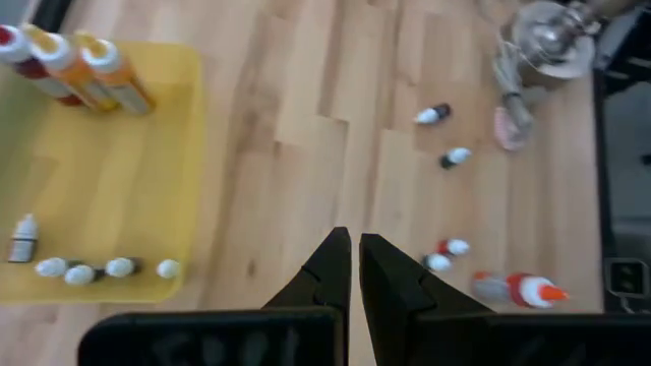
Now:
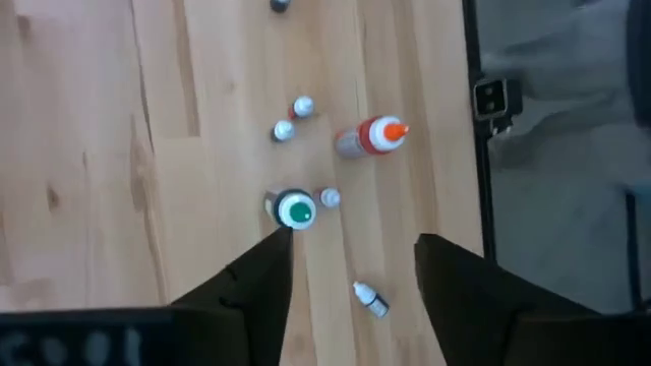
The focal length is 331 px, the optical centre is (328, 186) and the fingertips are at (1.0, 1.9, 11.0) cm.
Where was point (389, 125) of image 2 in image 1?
[544, 286]
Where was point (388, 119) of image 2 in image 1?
[541, 280]
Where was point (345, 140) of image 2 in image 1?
[487, 284]
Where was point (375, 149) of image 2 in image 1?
[526, 303]
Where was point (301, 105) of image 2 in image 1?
[459, 247]
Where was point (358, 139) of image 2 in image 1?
[506, 289]
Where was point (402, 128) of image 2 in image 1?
[559, 292]
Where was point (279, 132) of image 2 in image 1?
[436, 264]
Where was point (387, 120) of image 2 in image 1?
[540, 280]
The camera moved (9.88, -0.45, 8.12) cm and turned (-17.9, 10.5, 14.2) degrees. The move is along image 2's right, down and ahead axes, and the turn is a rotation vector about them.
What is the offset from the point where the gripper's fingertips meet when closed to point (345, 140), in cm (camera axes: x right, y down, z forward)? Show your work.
Same point in image 1: (487, 284)
Lens distortion: small
With the camera's turn undone = (487, 284) rotated by (17.9, -10.5, -14.2) degrees = (420, 145)
Parallax in x = 420 − 345 = 75 px
Pixels from centre = 420 − 328 = 92 px
Depth = (focal length × move right − pixels from centre × move ahead) / parallax = (331 × 9.88 − 92 × 8.12) / 75 = (3270.28 − 747.04) / 75 = 2523.24 / 75 = 33.6 cm
Right of the camera = (x − centre x) × depth / focal length = (345 − 328) × 33.6 / 331 = 1.7 cm
Down from the camera = (y − centre y) × depth / focal length = (140 − 186) × 33.6 / 331 = -4.7 cm
Offset = (right, down, depth) − fingertips = (1.7, -4.7, 33.6) − (1.0, 1.9, 11.0) = (0.7, -6.6, 22.6) cm
Between the fingers? no
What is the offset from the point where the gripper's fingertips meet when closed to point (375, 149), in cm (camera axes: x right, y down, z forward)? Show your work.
Same point in image 1: (526, 303)
Lens distortion: small
With the camera's turn undone = (526, 303) rotated by (17.9, -10.5, -14.2) degrees = (453, 153)
Parallax in x = 453 − 375 = 78 px
Pixels from centre = 453 − 328 = 125 px
Depth = (focal length × move right − pixels from centre × move ahead) / parallax = (331 × 9.88 − 125 × 8.12) / 78 = (3270.28 − 1015) / 78 = 2255.28 / 78 = 28.9 cm
Right of the camera = (x − centre x) × depth / focal length = (375 − 328) × 28.9 / 331 = 4.1 cm
Down from the camera = (y − centre y) × depth / focal length = (149 − 186) × 28.9 / 331 = -3.2 cm
Offset = (right, down, depth) − fingertips = (4.1, -3.2, 28.9) − (1.0, 1.9, 11.0) = (3.1, -5.1, 17.9) cm
Between the fingers? no
